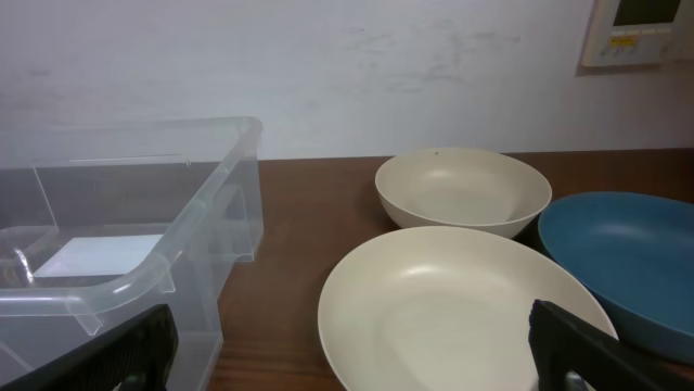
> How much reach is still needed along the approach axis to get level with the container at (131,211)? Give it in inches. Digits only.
12.7
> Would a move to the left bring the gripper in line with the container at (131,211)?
yep
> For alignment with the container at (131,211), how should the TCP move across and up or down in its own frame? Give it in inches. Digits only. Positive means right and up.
(-10.8, -5.3)
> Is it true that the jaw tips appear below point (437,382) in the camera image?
nope
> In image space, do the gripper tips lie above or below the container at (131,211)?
below
